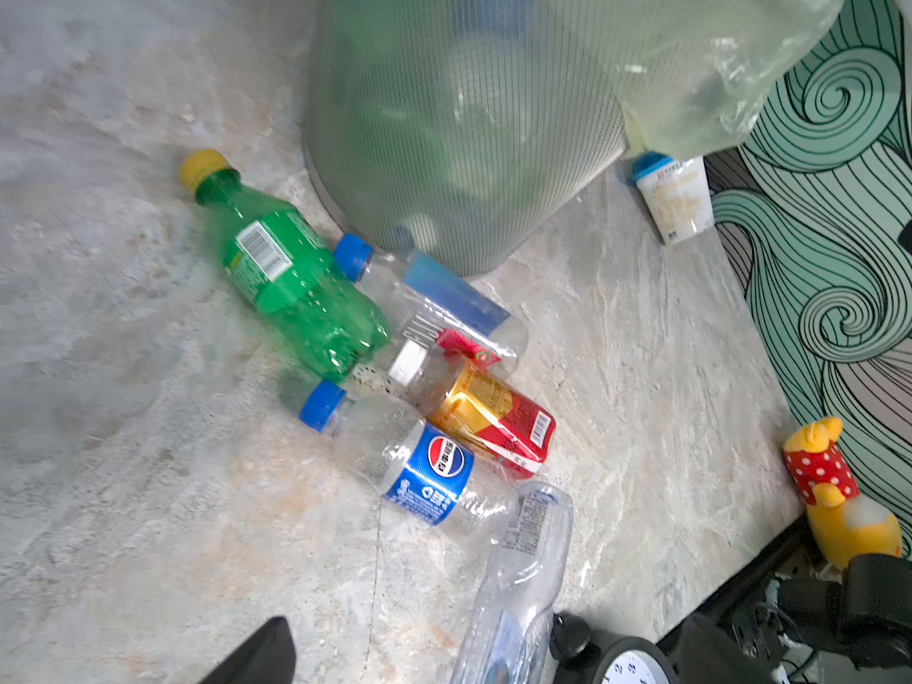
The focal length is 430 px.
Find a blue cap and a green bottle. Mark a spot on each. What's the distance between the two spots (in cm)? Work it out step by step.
Blue cap: at (326, 396), depth ≈ 27.8 cm
Green bottle: at (283, 270), depth ≈ 26.7 cm
Gap across the image ≈ 7.6 cm
Depth gap = 27.8 − 26.7 = 1.1 cm
Straight-line distance = √(gap across the image² + depth gap²) = √(7.6² + 1.1²) = 7.7 cm
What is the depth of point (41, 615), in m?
0.215
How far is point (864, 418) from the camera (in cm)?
66.5
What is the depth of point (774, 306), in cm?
73.4
